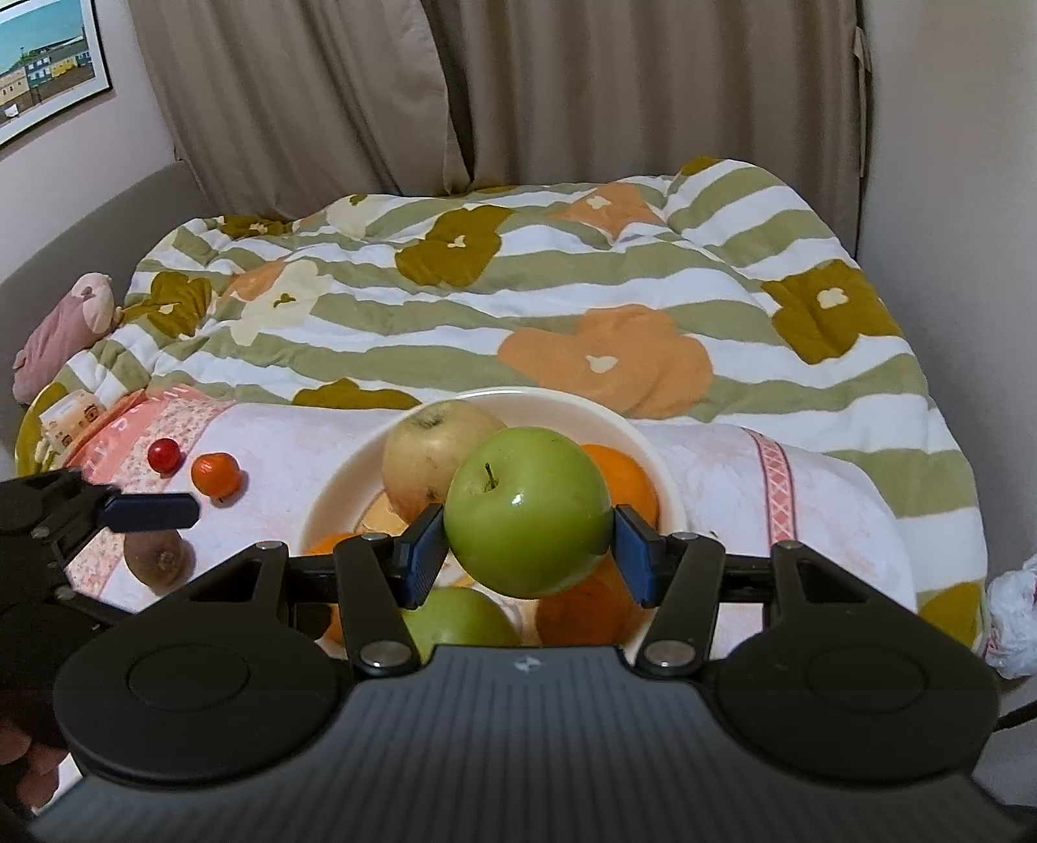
Operator: Facing the camera, which way do I nudge the brown kiwi so it gets nearer the green apple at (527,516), my right or left?
Robot: Left.
Operator: If a tool sweeps the green apple rightward in the camera image, does the green apple get closer to the brown kiwi?
Robot: No.
Operator: Of the statements the brown kiwi is nearer or the green apple is nearer, regarding closeness to the lens, which one holds?
Robot: The green apple is nearer.
Operator: Which statement about distance from the camera is true: the green apple is nearer or the brown kiwi is nearer?
Robot: The green apple is nearer.
